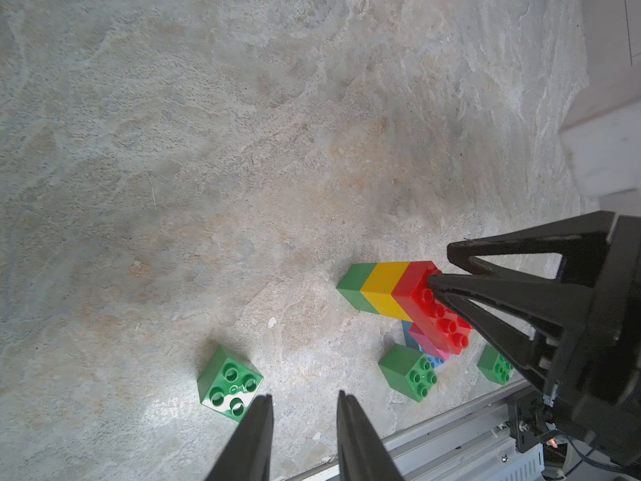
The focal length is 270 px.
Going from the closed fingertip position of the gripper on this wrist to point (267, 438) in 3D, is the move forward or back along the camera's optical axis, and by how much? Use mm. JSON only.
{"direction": "back", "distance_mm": 17}

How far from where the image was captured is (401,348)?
0.912 ft

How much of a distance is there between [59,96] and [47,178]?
5.3 centimetres

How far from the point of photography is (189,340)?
0.194 metres

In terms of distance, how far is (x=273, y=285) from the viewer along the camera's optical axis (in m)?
0.229

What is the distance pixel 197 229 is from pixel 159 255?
0.032 metres

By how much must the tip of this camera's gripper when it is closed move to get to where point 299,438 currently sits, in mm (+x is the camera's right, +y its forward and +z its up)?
(-13, 135, -108)

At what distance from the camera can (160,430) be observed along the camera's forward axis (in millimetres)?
179

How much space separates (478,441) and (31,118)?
52.2 cm

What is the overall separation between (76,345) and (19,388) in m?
0.034

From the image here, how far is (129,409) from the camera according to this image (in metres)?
0.172

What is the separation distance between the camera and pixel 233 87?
23.0 centimetres

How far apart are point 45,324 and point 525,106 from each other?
63.2cm

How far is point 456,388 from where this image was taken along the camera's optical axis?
328 mm

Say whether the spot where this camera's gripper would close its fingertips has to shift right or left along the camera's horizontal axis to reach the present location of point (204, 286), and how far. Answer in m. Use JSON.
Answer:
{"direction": "left", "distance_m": 0.086}

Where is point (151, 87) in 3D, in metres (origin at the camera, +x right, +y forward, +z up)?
(-0.128, 0.200, 0.108)

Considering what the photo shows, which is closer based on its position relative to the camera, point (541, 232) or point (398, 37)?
point (541, 232)

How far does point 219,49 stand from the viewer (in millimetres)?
228

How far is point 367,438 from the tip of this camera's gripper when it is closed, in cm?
3.2

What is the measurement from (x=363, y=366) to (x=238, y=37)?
0.308 m

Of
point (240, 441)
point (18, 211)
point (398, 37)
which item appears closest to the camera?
point (240, 441)

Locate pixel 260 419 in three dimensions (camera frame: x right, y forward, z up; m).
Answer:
(-0.018, 0.076, -0.049)

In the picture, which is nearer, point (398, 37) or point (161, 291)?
point (161, 291)

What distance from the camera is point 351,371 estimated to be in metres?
0.259

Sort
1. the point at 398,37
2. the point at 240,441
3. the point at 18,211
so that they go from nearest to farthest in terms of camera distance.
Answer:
the point at 240,441 → the point at 18,211 → the point at 398,37

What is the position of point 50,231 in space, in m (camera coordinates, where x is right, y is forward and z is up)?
(-0.174, 0.163, 0.006)
